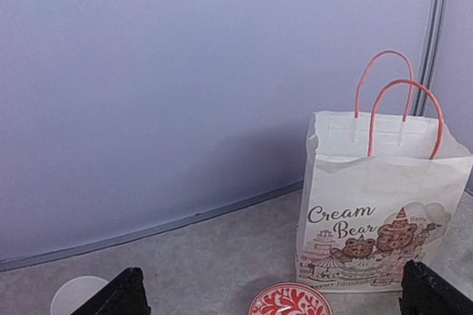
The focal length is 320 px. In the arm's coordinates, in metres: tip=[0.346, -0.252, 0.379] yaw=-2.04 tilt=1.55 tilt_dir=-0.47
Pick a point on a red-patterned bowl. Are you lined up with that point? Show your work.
Red-patterned bowl: at (290, 313)
Where the gripper would land, going straight down: below the image
Gap right in the image ~ 0.042 m
Gap up in the image ~ 0.191 m
Image right, in the arm's axes = (cos(yaw), sin(yaw)) = (cos(-2.04), sin(-2.04)) = (-0.452, -0.892)
Image up, in the arm's axes = (-sin(yaw), cos(yaw)) = (0.892, -0.452)
Move = gap right * image right + gap up * image up = 0.042 * (-0.452, -0.892) + 0.191 * (0.892, -0.452) = (0.151, -0.124) m
Target = tip + move = (0.346, -0.252) + (0.151, -0.124) = (0.497, -0.376) m
Length of the move = sqrt(0.151**2 + (-0.124)**2) = 0.195 m
Lined up (within 0.02 m)? 0.195 >= 0.02, so no
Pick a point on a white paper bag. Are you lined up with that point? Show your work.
White paper bag: at (376, 212)
Where the gripper would land, going straight down: below the image
Gap right in the image ~ 0.140 m
Gap up in the image ~ 0.229 m
Image right, in the arm's axes = (cos(yaw), sin(yaw)) = (cos(-2.04), sin(-2.04)) = (-0.452, -0.892)
Image up, in the arm's axes = (-sin(yaw), cos(yaw)) = (0.892, -0.452)
Move = gap right * image right + gap up * image up = 0.140 * (-0.452, -0.892) + 0.229 * (0.892, -0.452) = (0.141, -0.228) m
Target = tip + move = (0.346, -0.252) + (0.141, -0.228) = (0.487, -0.480) m
Length of the move = sqrt(0.141**2 + (-0.228)**2) = 0.268 m
Lined up (within 0.02 m)? 0.268 >= 0.02, so no
